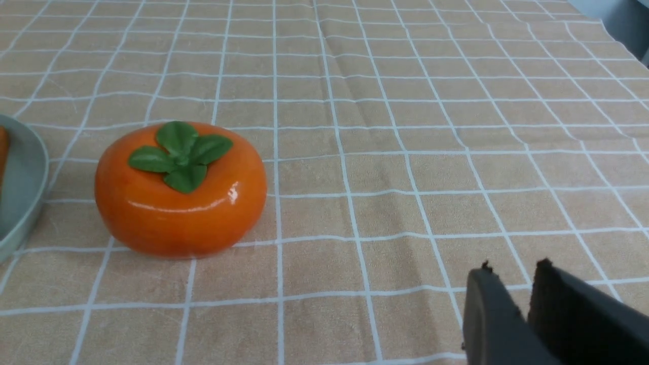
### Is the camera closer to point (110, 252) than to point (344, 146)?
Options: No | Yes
Yes

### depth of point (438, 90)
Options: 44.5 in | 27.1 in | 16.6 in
16.6 in

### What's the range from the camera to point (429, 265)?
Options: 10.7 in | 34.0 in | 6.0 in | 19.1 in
10.7 in

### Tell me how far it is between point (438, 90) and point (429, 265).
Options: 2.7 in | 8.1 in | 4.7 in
8.1 in

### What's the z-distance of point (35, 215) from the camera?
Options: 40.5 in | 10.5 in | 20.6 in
10.5 in

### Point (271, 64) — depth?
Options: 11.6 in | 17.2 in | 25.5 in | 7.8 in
17.2 in

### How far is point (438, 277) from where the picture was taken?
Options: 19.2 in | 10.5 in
10.5 in

